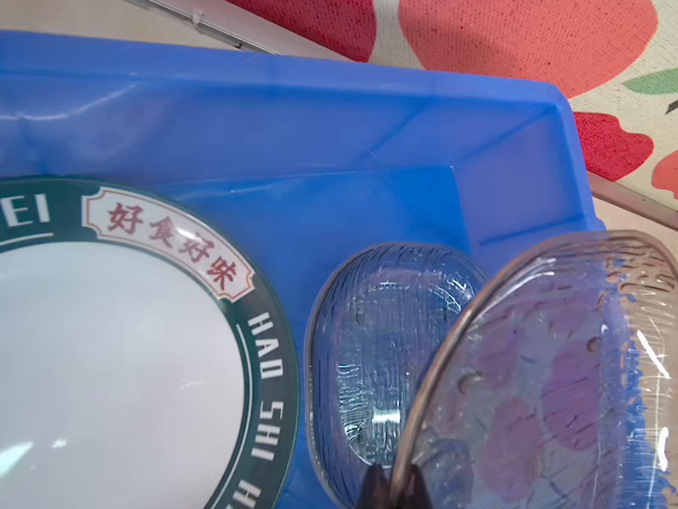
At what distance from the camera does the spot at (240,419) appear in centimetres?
20.7 centimeters.
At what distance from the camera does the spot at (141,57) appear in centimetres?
13.3 centimeters.
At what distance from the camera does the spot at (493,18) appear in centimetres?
26.3 centimeters.
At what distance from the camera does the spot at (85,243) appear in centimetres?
19.2 centimeters.
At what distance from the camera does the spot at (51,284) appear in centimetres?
18.7 centimeters.
